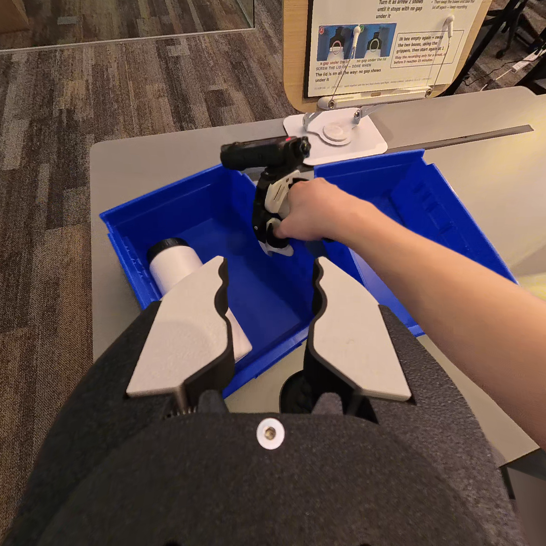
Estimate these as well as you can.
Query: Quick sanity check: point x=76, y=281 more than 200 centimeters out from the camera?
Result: no
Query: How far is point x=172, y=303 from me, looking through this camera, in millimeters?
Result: 90 millimeters
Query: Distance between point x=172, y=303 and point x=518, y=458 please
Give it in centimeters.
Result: 56.1 centimeters
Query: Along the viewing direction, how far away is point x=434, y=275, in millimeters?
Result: 194 millimeters
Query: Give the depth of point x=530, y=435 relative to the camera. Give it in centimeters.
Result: 17.4 centimeters
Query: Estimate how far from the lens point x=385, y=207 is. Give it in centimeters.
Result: 48.4 centimeters
